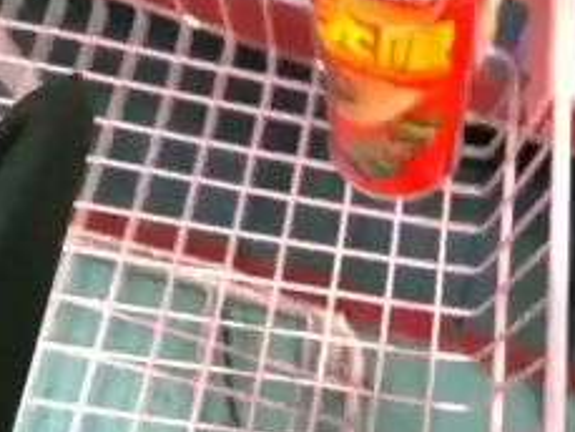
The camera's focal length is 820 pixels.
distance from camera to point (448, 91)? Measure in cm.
33.1
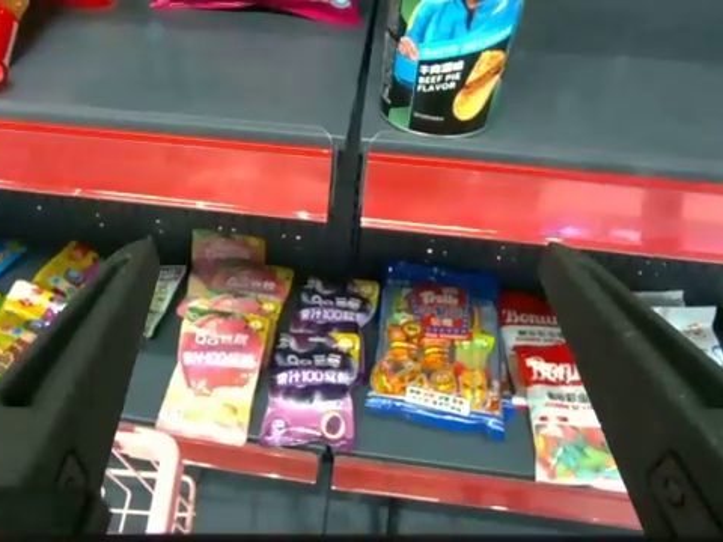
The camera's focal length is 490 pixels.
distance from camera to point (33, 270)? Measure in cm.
69.2
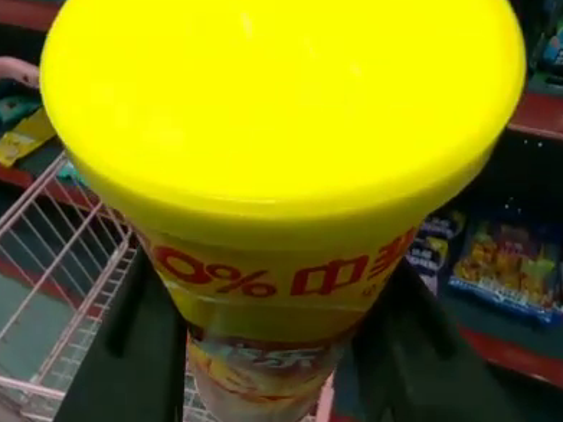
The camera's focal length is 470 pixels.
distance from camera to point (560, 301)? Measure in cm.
84.5
